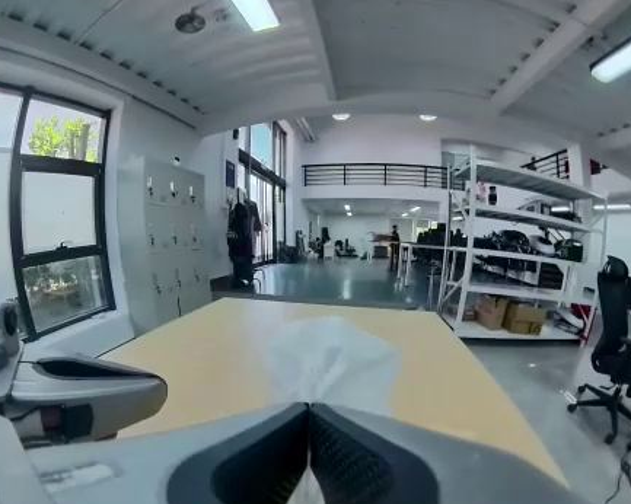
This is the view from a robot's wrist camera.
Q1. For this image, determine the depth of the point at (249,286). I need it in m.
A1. 3.325 metres.

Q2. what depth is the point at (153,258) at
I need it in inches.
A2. 66.9 inches.

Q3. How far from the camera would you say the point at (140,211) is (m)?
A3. 1.612 metres.

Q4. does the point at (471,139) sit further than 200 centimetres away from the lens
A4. Yes.

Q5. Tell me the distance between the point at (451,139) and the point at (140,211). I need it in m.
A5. 6.020 metres.

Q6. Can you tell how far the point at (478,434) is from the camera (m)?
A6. 0.231 metres.

